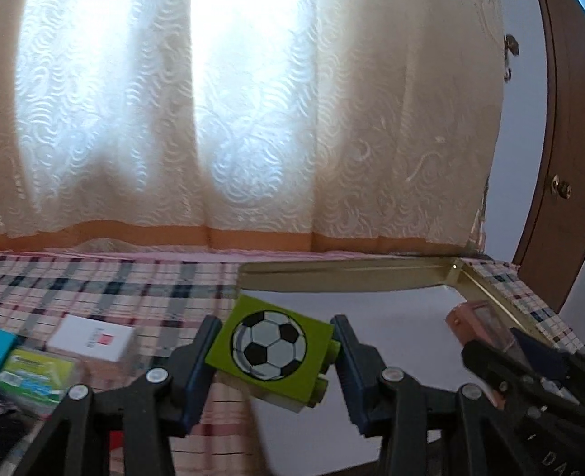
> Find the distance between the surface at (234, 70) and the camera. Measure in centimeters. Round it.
roughly 26cm
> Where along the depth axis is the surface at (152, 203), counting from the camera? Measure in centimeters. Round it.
roughly 32cm
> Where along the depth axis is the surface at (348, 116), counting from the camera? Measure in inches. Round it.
roughly 13in
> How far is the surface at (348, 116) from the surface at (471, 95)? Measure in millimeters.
roughly 209mm
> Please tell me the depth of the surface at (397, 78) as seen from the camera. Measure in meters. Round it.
roughly 0.29m
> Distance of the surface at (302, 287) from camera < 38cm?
yes
